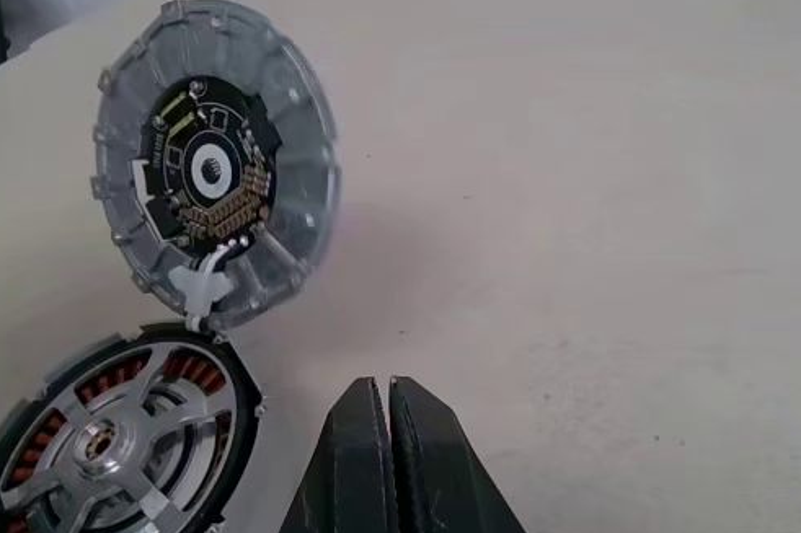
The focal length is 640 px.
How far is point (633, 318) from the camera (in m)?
0.19
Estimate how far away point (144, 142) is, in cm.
18.1
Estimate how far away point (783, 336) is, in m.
0.17
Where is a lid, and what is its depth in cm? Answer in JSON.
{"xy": [216, 183], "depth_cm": 17.6}
